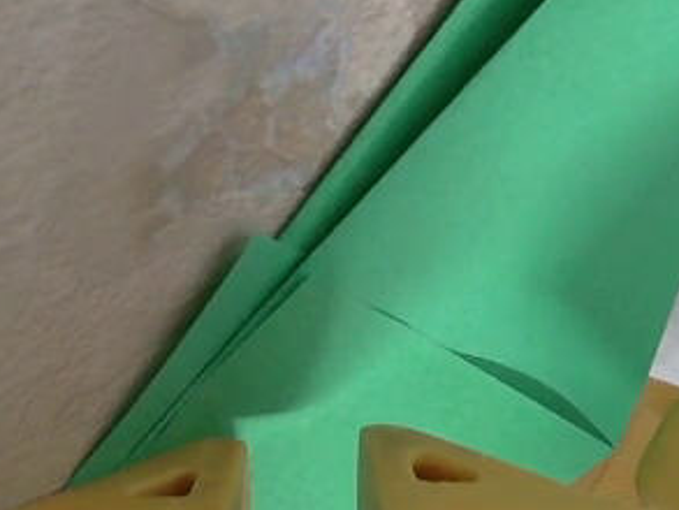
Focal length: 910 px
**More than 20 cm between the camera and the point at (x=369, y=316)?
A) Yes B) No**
B) No

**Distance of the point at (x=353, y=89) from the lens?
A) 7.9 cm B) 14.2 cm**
A) 7.9 cm

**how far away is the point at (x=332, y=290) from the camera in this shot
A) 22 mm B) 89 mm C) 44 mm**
B) 89 mm

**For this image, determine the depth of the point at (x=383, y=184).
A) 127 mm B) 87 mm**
B) 87 mm

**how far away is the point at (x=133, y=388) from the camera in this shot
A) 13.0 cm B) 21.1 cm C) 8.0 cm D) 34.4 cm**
C) 8.0 cm

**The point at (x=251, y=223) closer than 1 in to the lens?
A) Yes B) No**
B) No

